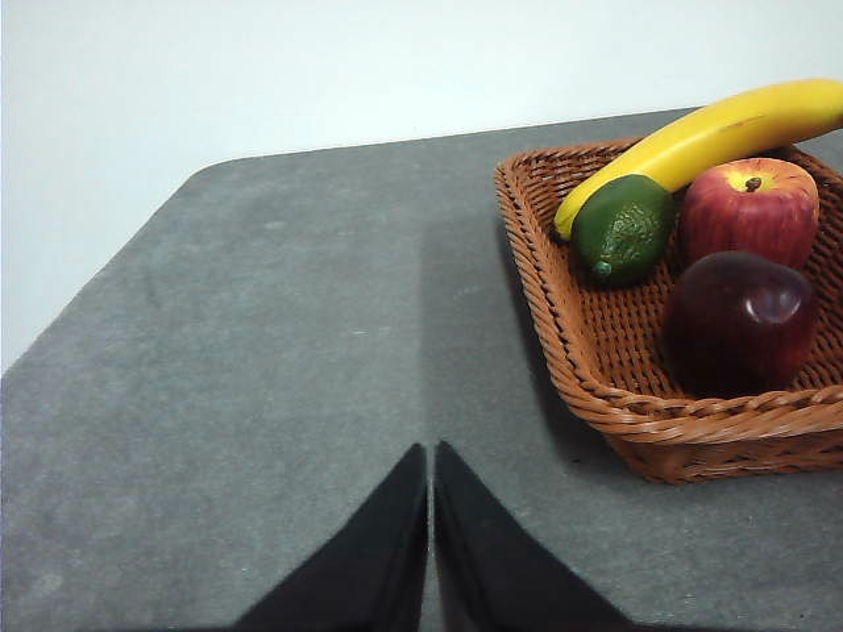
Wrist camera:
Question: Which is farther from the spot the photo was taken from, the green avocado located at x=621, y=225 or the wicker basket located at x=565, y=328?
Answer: green avocado

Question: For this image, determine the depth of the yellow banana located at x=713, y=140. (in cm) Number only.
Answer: 38.0

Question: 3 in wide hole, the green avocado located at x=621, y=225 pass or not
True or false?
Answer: True

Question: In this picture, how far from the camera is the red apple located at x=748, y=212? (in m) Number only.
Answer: 0.304

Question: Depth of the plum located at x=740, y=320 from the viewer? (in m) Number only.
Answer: 0.244

